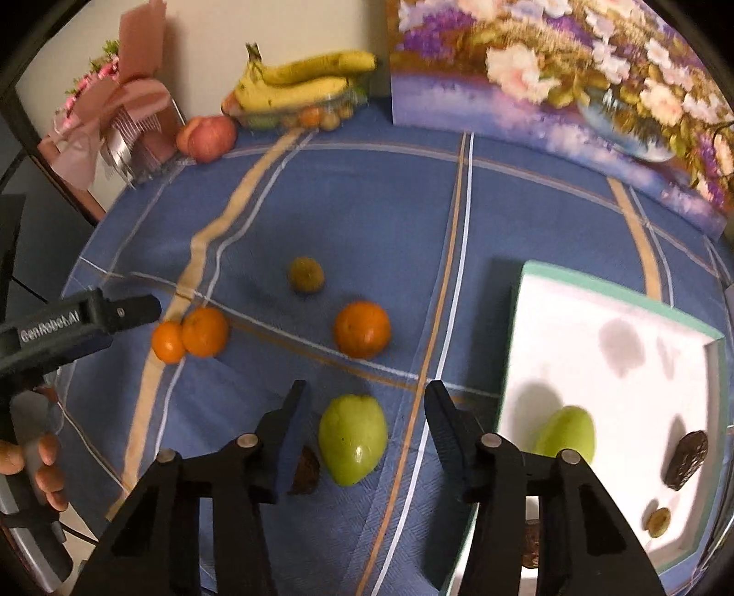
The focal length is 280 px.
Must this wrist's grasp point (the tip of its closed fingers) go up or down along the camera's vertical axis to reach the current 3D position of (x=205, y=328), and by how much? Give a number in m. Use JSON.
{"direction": "up", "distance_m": 0.026}

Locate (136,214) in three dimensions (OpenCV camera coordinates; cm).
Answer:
(-37.1, -16.3, 32.1)

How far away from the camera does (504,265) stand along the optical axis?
0.196 m

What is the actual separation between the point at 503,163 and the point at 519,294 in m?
0.181

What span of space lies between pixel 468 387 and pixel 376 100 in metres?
0.415

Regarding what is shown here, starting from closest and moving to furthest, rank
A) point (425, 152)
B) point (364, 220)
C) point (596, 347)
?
1. point (596, 347)
2. point (364, 220)
3. point (425, 152)

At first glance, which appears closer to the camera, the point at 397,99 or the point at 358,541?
the point at 358,541

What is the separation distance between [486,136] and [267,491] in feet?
1.243

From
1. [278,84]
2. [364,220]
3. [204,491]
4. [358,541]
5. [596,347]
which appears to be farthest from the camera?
[278,84]

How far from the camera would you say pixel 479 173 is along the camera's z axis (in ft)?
0.781

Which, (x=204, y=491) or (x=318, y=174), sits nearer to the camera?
(x=204, y=491)

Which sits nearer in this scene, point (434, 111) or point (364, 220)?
point (364, 220)

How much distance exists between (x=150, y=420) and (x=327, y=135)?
0.371 m

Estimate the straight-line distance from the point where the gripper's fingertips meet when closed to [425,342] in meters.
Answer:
0.069

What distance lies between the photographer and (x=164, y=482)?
53 millimetres

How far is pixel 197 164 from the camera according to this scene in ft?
1.113

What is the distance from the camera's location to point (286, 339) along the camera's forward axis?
0.645 feet

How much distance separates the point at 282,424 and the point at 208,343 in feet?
0.424

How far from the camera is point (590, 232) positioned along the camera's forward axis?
7.64 inches

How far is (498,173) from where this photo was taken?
0.237m

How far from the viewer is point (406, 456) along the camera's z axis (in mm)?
156

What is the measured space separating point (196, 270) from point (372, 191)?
0.185 metres

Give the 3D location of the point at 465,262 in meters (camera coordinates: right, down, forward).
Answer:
(0.076, -0.040, 0.201)

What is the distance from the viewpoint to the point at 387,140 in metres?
0.281

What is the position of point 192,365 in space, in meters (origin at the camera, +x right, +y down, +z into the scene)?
(-0.143, 0.041, 0.198)

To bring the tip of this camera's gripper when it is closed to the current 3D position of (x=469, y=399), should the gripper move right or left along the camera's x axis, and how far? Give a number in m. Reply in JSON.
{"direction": "right", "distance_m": 0.065}

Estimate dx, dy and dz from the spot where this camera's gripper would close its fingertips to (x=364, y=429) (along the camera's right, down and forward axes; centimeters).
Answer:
(-0.2, 2.3, 0.9)
